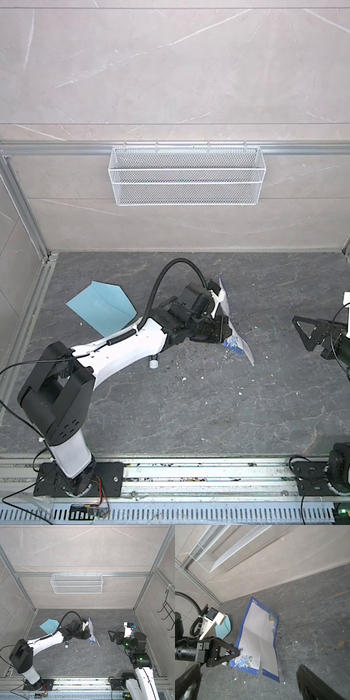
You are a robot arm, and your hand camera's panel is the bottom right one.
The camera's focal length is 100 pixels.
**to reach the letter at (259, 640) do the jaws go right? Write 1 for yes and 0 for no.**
1

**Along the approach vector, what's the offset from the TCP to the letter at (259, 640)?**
20.2 cm

